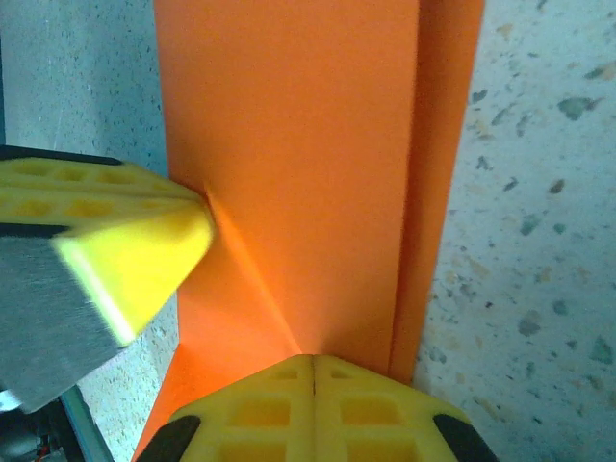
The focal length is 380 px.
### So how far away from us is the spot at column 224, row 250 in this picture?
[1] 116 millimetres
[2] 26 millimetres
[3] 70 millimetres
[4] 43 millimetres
1

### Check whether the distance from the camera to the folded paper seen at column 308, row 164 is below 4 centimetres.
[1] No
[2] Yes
1

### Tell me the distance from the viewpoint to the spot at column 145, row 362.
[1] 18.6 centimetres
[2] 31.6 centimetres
1

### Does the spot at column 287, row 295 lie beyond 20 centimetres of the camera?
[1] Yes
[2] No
2

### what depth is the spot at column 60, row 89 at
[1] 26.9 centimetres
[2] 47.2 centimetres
1

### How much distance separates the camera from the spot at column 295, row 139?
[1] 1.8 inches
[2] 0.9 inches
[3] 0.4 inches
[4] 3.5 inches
4

